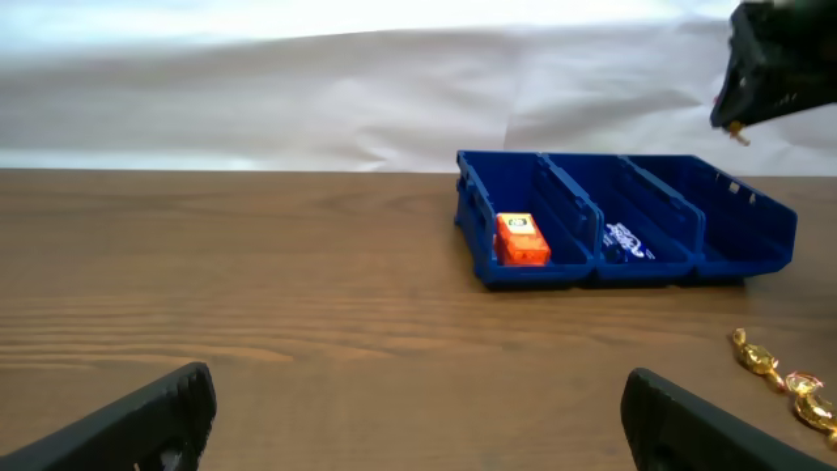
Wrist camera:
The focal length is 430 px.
| camera depth of the loose gold candies at (x=785, y=385) | 31.7 cm |
| lateral correction for the loose gold candies at (x=785, y=385) | 27.2 cm right |
